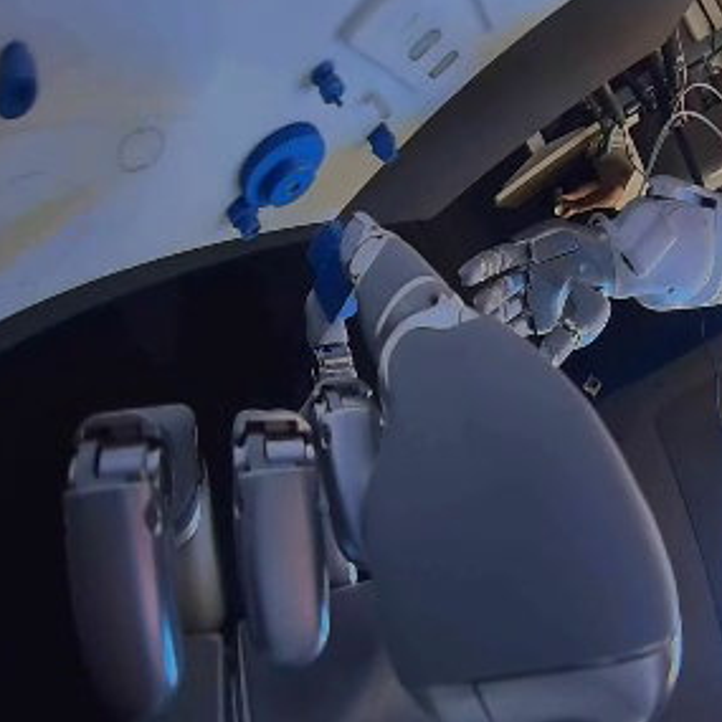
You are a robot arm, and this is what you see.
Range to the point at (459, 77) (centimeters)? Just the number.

24.1

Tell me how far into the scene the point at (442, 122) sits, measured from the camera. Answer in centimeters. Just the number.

32.0

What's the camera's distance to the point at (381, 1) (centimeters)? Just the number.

13.4

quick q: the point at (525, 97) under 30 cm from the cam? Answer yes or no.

no

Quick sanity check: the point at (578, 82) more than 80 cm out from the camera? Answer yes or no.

no

